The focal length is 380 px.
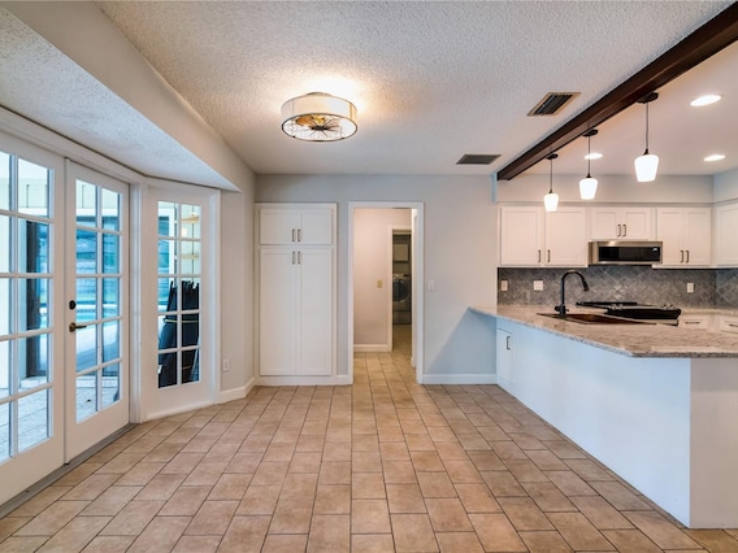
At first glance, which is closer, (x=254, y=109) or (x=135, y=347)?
(x=254, y=109)

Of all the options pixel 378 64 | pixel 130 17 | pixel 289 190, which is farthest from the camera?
pixel 289 190

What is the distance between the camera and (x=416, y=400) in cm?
395

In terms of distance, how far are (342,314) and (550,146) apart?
2722mm

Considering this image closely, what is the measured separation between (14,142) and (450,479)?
3230 mm

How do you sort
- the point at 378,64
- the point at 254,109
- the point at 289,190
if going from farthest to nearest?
the point at 289,190
the point at 254,109
the point at 378,64

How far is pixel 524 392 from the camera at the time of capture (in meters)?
3.83

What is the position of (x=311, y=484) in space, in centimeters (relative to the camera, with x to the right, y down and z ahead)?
(-35, 127, 233)

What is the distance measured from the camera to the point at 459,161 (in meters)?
4.00

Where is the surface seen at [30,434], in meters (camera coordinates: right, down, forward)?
(-2.05, 0.95, 2.31)

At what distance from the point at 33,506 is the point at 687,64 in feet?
13.9

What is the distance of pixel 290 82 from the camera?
2.33m

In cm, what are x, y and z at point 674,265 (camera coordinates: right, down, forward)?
(361, -13, 454)

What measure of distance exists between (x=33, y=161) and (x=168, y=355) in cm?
190

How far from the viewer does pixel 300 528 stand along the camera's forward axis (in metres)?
1.92

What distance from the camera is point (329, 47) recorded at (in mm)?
1974

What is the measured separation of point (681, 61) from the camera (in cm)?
197

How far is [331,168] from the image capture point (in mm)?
4237

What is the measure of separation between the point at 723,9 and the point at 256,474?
344cm

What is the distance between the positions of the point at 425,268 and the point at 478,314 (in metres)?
0.85

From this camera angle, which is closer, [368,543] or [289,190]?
[368,543]

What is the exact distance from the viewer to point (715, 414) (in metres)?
1.96
